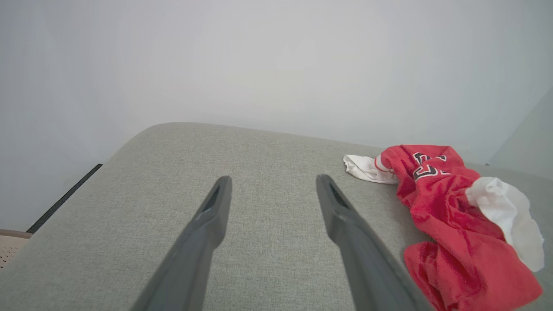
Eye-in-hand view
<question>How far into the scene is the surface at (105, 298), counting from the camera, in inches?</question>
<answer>Roughly 7.4 inches</answer>
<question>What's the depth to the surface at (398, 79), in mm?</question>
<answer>Roughly 545 millimeters</answer>
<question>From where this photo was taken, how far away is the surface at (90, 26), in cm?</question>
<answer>Roughly 50.1 centimeters</answer>
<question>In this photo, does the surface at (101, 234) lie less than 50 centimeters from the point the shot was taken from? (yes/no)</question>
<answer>Yes</answer>
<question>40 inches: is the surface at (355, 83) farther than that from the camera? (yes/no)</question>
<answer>No</answer>
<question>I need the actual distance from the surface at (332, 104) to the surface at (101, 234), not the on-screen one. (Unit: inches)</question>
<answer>Roughly 21.8 inches</answer>
